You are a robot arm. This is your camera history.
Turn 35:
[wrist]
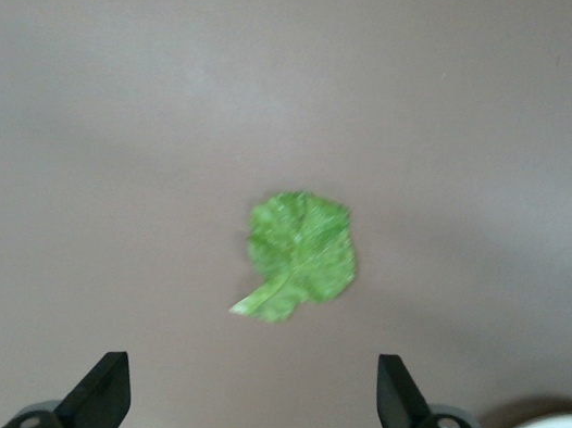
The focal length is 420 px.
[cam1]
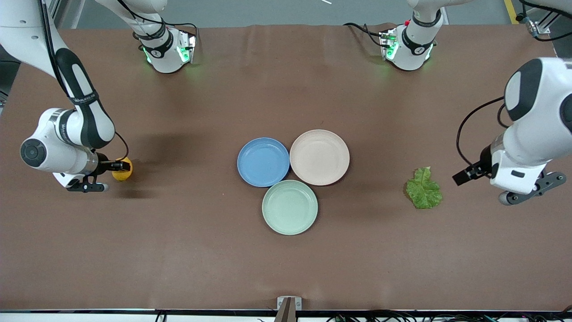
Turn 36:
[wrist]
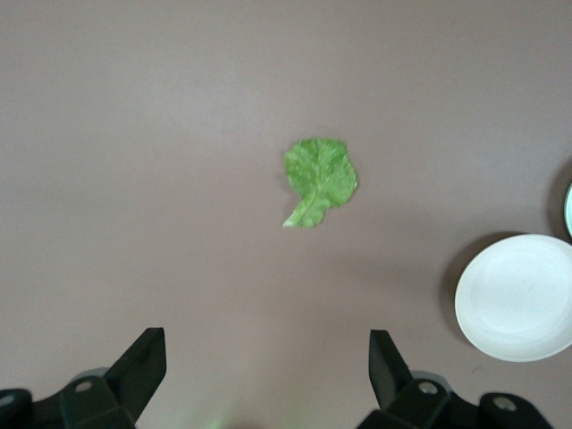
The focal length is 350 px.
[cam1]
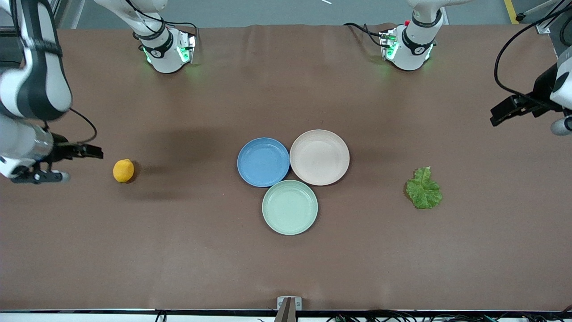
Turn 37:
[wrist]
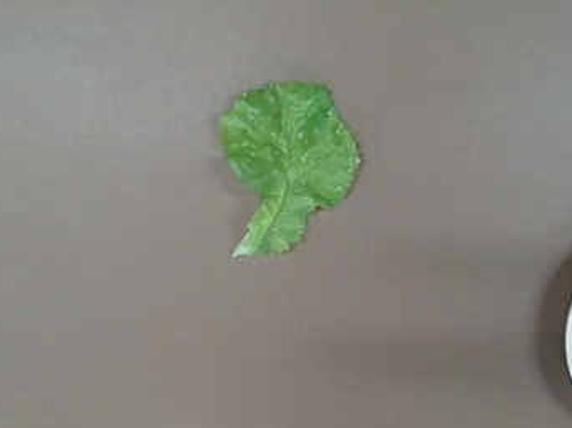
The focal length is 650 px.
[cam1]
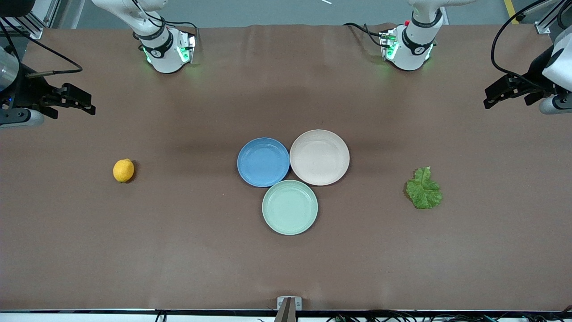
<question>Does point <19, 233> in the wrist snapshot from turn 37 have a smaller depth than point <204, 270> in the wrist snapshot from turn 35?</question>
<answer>Nope.</answer>
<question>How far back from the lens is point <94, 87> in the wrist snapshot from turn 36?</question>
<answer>60.2 cm.</answer>
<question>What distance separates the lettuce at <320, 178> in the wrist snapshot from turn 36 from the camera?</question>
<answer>59.1 cm.</answer>
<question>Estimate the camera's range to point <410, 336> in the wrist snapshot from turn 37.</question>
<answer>61.6 cm.</answer>
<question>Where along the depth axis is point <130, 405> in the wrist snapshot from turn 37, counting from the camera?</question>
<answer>62.6 cm.</answer>
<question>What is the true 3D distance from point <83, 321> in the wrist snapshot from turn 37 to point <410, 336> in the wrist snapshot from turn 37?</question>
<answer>31.7 cm.</answer>
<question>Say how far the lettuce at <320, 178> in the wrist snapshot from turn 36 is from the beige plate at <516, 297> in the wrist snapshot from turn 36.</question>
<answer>39.6 cm.</answer>
